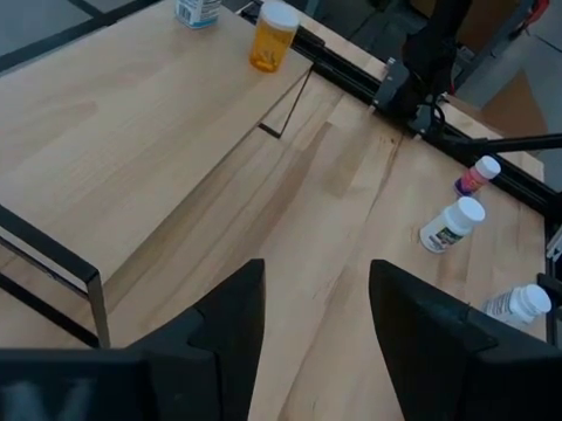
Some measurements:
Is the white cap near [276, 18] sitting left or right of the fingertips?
left
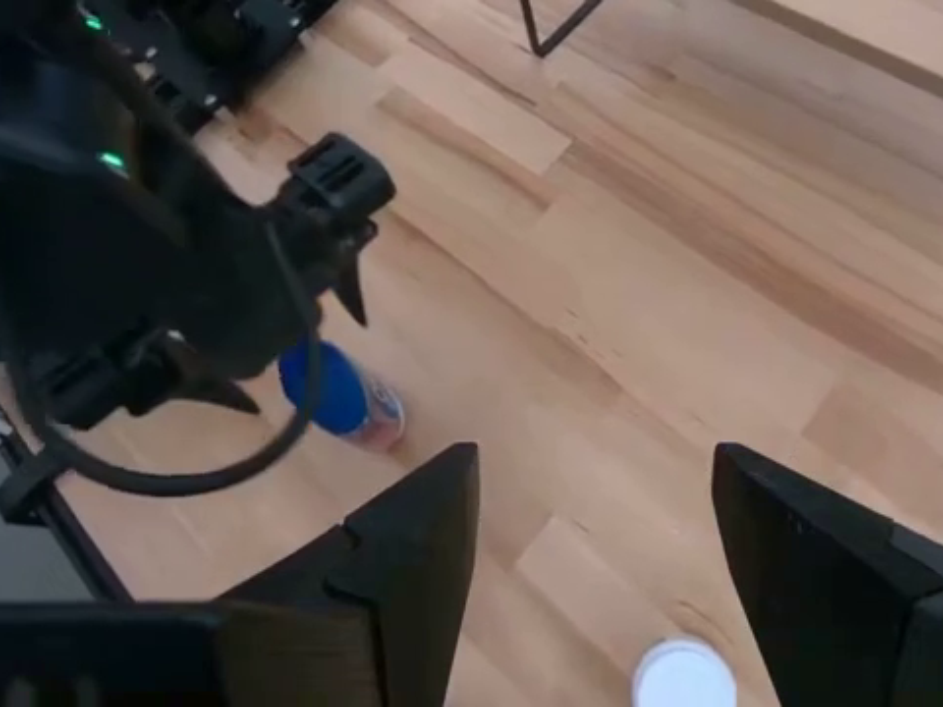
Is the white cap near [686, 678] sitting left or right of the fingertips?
right
